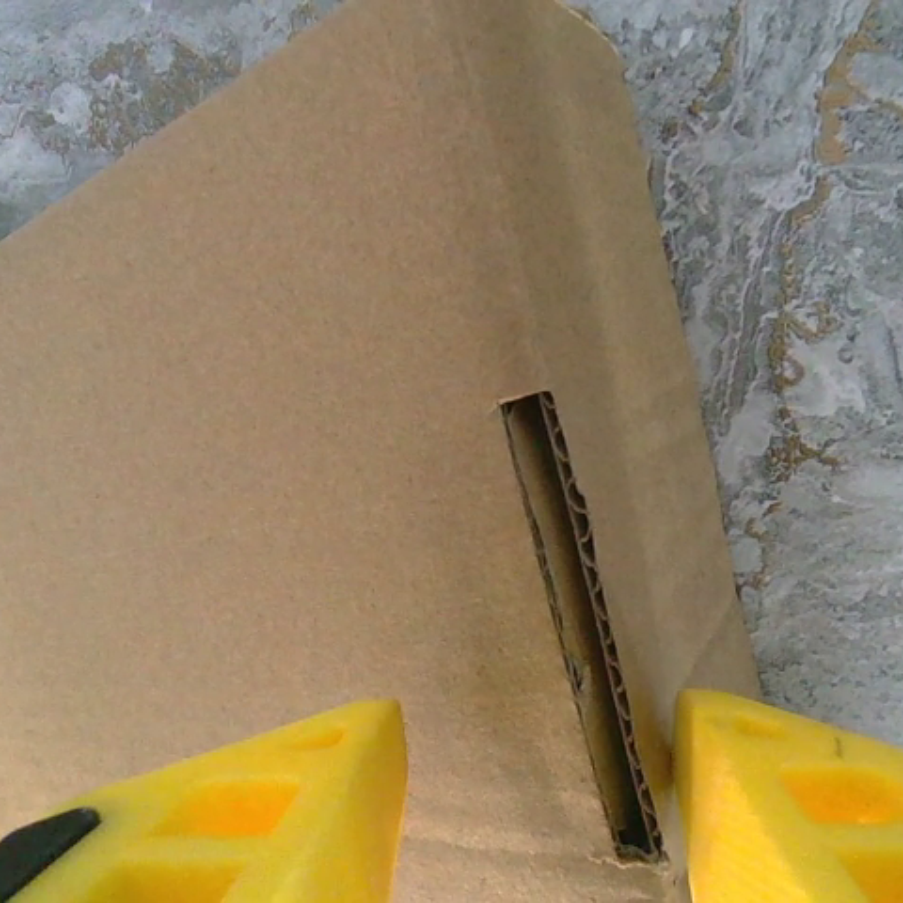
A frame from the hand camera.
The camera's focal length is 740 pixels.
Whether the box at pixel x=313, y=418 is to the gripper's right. No
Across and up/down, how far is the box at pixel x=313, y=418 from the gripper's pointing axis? Left by 1.3 in, up by 1.2 in
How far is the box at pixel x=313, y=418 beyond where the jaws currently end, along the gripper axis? 1.2 in
